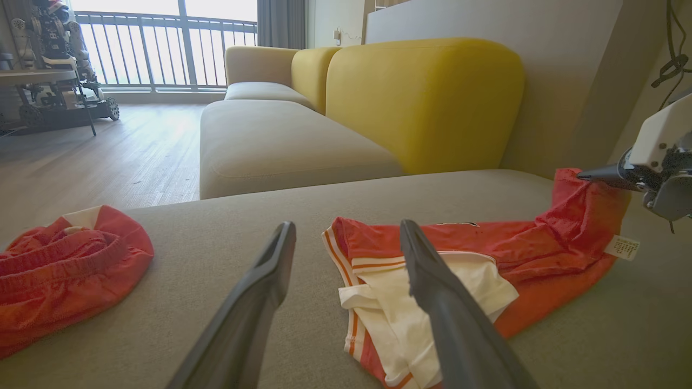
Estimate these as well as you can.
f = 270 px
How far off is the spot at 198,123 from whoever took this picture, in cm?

241.0 centimeters

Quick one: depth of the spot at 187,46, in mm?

3154 millimeters

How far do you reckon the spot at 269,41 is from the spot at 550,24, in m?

3.314 meters

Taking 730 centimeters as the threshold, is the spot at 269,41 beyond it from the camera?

no

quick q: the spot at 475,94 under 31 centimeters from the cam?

no

